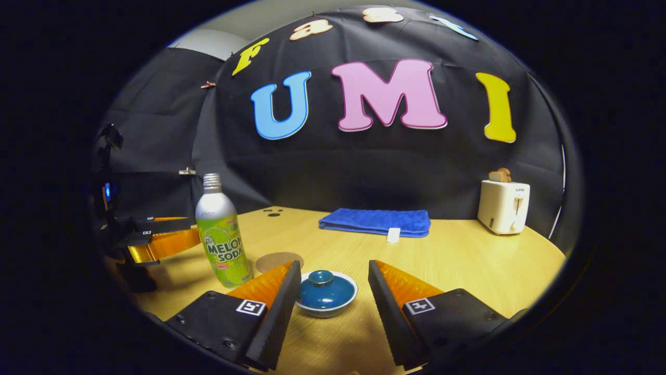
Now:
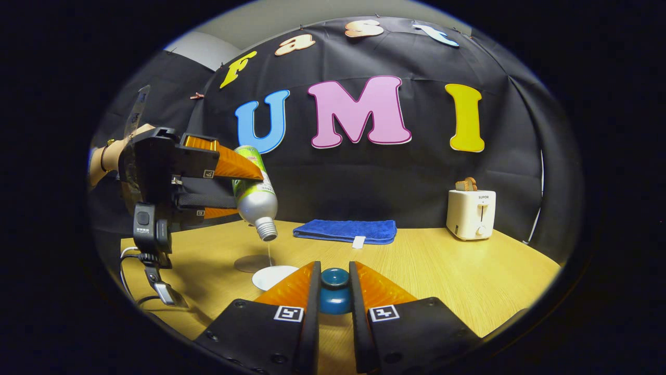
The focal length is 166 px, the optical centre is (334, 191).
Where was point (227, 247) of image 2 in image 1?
[246, 241]
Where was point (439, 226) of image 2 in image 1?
[471, 218]
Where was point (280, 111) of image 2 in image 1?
[301, 93]
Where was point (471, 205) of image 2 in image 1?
[508, 198]
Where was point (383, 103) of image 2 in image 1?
[416, 86]
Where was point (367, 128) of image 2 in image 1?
[399, 111]
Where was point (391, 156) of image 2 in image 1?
[424, 142]
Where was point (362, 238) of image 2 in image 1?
[397, 231]
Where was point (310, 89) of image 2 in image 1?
[334, 70]
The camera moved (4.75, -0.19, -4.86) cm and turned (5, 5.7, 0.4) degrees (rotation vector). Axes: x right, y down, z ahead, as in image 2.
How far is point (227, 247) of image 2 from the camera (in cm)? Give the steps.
Same point in image 1: (246, 241)
Lens distortion: too large to triangulate
Estimated depth ≈ 40.8 cm
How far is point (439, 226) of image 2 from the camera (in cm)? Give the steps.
Same point in image 1: (471, 218)
Lens distortion: too large to triangulate
Estimated depth ≈ 54.1 cm
